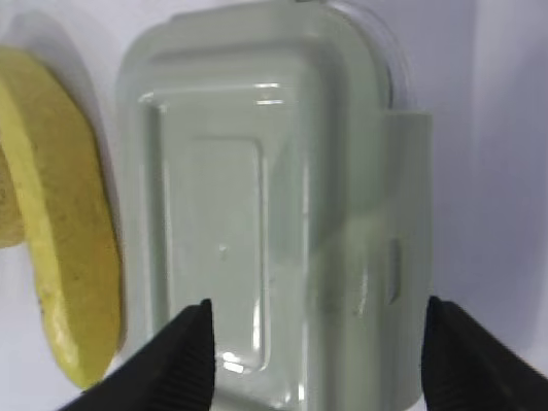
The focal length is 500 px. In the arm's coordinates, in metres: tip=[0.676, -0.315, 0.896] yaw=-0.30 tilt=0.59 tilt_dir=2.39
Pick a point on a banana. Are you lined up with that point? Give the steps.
Banana: at (44, 133)
Going straight down, the gripper lands at: (344, 314)
Error right in the image ≈ -0.176 m
Error up in the image ≈ 0.047 m
Image right, in the arm's axes = (cos(yaw), sin(yaw)) = (cos(-0.30), sin(-0.30)) = (0.955, -0.296)
Image up, in the arm's axes = (-sin(yaw), cos(yaw)) = (0.296, 0.955)
Move = error right · image right + error up · image up = -0.176 · (0.955, -0.296) + 0.047 · (0.296, 0.955) = (-0.154, 0.097) m
Goal = tip + move = (0.676, -0.315) + (-0.154, 0.097) = (0.522, -0.218) m
Length of the move = √((-0.154)² + 0.097²) = 0.182 m
Lined up (within 0.02 m)? 0.182 ≥ 0.02, so no
